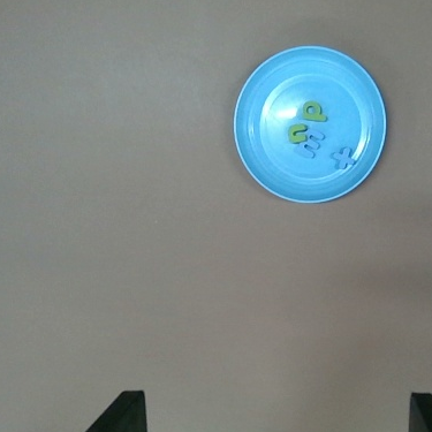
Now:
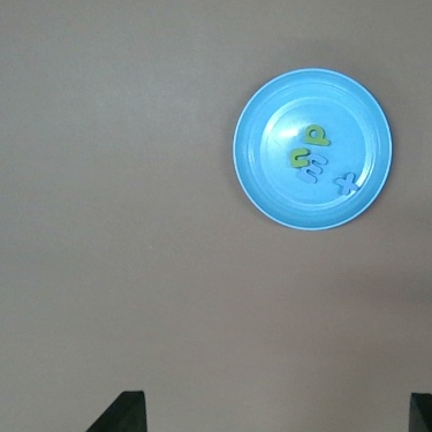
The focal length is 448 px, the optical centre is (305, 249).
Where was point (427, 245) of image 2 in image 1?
[422, 217]
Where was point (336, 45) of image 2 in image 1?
[332, 23]
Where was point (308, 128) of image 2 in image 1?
[305, 104]
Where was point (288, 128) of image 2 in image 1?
[286, 105]
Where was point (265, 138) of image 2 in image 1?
[264, 115]
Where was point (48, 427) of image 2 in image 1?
[61, 397]
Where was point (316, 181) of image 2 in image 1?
[313, 156]
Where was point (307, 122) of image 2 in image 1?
[304, 99]
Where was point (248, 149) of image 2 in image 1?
[248, 125]
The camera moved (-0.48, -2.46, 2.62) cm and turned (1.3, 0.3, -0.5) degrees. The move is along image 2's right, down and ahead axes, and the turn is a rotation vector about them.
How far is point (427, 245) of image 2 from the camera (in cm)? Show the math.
Same point in image 1: (422, 217)
Lens distortion: small
Corrected for the turn = (422, 217) rotated by (-1.3, -0.3, 0.5) degrees = (420, 228)
Shift in y = 228 - 245 = -17 px
Pixels from centre = 228 - 249 = -21 px
Depth = (focal length * move down - pixels from centre * move ahead) / shift = (448 * (-2.46) - (-21) * 2.62) / (-17) = (-1102.08 - (-55.02)) / (-17) = -1047.06 / (-17) = 61.6 cm
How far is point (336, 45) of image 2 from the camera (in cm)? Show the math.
Same point in image 1: (332, 23)
Lens distortion: small
Corrected for the turn = (332, 23) rotated by (-1.3, -0.3, 0.5) degrees = (331, 36)
Shift in y = 36 - 45 = -9 px, too small to triangulate
Depth by eye: about 55.7 cm
